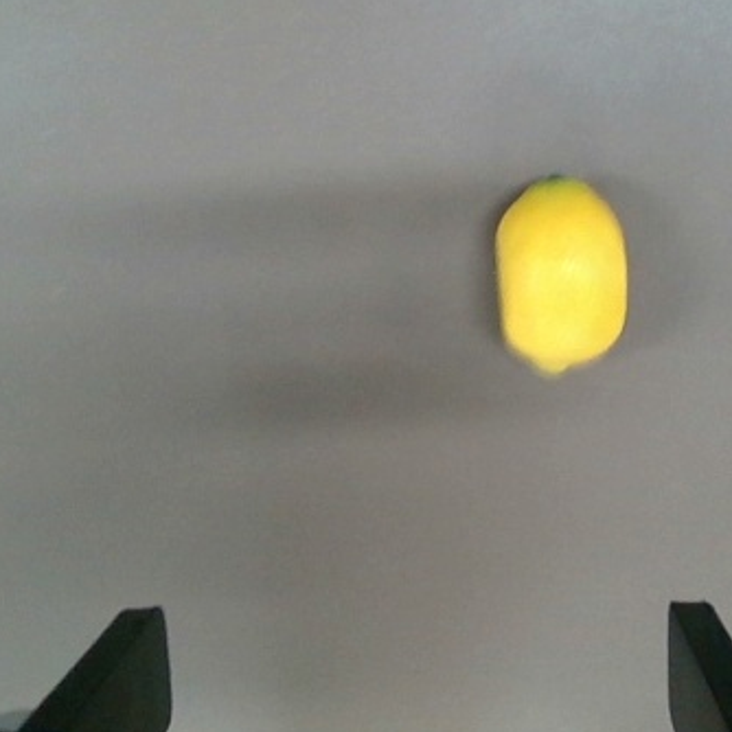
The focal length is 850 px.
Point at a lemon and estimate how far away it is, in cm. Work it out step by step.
Position in the image: (559, 242)
Edge pixels: (561, 176), (561, 371)
Size in the image = 371 − 176 = 195 px
Actual size ≈ 9.1 cm
Depth = focal length × actual size / size in the image = 850 × 9.1 / 195 = 39.7 cm
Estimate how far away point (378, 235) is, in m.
0.432
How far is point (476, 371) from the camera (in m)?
0.448
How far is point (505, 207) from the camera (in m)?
0.424
